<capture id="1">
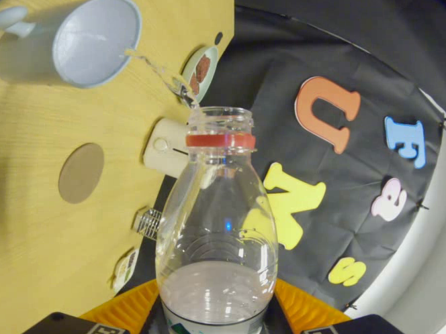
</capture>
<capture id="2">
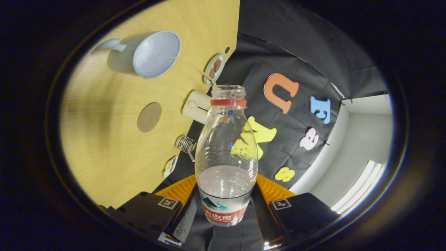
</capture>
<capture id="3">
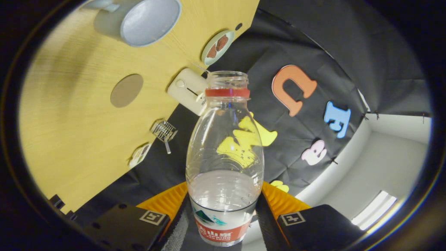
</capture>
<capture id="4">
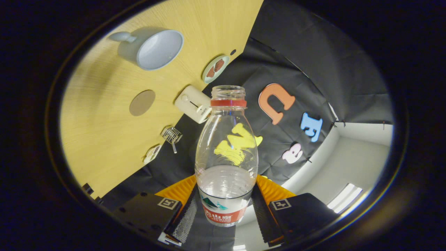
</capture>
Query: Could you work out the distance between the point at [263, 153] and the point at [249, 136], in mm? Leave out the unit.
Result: 981
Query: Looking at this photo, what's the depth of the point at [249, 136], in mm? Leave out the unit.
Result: 96
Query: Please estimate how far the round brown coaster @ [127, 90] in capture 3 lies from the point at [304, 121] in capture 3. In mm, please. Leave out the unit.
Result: 1033
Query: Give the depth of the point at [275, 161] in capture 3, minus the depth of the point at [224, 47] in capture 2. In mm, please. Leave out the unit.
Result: 528
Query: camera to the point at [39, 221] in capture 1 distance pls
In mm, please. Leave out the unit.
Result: 202
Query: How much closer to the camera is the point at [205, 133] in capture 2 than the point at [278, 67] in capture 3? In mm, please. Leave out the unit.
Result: 668
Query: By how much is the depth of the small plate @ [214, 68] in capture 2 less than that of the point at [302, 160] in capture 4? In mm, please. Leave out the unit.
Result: 587
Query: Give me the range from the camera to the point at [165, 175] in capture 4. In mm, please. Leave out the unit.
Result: 953
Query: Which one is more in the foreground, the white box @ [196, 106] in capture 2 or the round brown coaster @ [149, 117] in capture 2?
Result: round brown coaster
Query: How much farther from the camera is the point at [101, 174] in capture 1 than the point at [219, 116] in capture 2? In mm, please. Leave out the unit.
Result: 241
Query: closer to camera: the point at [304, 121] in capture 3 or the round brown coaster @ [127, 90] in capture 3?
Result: round brown coaster @ [127, 90] in capture 3
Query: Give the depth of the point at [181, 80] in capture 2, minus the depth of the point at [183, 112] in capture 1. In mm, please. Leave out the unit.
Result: -297
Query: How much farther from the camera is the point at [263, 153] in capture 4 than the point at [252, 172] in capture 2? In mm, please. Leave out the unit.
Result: 895
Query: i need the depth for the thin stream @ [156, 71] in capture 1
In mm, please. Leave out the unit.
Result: 371
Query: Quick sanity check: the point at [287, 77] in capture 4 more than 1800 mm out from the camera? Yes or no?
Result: no
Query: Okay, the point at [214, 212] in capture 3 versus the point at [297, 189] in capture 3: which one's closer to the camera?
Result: point at [214, 212] in capture 3
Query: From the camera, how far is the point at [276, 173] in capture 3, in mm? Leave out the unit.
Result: 1030
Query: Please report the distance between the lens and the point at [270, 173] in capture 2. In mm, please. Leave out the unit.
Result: 1024
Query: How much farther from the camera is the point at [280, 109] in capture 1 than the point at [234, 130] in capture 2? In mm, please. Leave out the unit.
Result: 722
